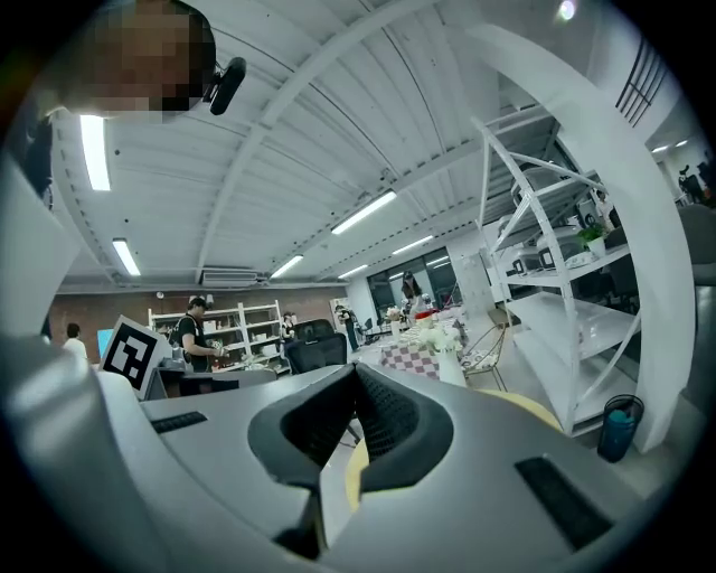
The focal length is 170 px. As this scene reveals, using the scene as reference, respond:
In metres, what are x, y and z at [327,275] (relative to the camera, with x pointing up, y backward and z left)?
(0.242, -5.235, 0.964)

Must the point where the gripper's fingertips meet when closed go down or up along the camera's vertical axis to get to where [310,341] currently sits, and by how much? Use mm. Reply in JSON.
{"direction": "down", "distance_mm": 408}

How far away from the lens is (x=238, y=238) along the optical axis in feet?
8.849

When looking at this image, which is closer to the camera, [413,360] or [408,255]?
[413,360]

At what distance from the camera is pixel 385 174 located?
2.190m

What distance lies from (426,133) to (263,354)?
17.256 ft

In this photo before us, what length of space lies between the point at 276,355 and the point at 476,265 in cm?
607.6

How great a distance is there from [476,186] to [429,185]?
118.4 centimetres

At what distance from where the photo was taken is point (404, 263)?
5.271 m

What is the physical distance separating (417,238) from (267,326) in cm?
480.5

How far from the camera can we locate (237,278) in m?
3.568

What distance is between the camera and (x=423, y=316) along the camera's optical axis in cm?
179.1

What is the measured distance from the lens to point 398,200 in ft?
9.590

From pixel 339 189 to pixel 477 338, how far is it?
359.6 cm

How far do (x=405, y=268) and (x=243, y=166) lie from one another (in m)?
4.823

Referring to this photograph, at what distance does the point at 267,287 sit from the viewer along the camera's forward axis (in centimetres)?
458.4

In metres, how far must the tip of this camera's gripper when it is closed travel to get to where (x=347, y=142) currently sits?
2.189

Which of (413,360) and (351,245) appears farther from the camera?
(351,245)

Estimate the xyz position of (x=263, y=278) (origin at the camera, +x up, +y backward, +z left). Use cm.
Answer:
(15.1, -431.3, 261.0)

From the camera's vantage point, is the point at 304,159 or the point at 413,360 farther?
the point at 304,159

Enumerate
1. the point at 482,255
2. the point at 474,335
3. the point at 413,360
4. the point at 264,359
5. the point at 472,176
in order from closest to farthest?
the point at 413,360
the point at 472,176
the point at 474,335
the point at 264,359
the point at 482,255

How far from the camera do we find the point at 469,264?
176.58 inches

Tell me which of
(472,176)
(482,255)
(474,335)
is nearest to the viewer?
(472,176)

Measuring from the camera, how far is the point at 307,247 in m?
3.573

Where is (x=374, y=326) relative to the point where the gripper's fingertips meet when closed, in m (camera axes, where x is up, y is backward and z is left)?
(-1.297, -5.118, -0.521)

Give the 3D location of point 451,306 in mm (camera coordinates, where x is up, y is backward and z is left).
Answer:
(-692, -4774, -2866)

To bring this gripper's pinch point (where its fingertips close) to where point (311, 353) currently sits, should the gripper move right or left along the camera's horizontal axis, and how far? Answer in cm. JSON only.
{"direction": "left", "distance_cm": 37.0}
